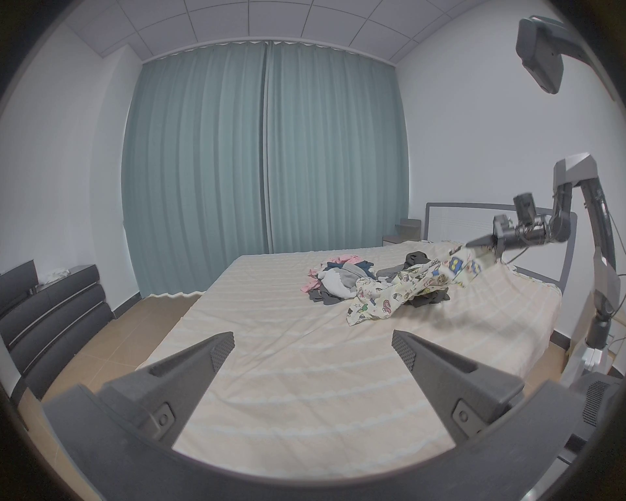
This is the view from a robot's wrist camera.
Depth reading at the surface at (160, 256)?
a: 8.0 ft
b: 2.7 ft
c: 4.6 ft
d: 1.5 ft
c

What's the depth to the surface at (362, 172)?
a: 8.1 ft
b: 5.6 ft
b

What's the range from the camera to the surface at (374, 296)?
a: 2.0 ft
b: 0.2 ft
c: 0.5 ft
d: 1.0 ft
a

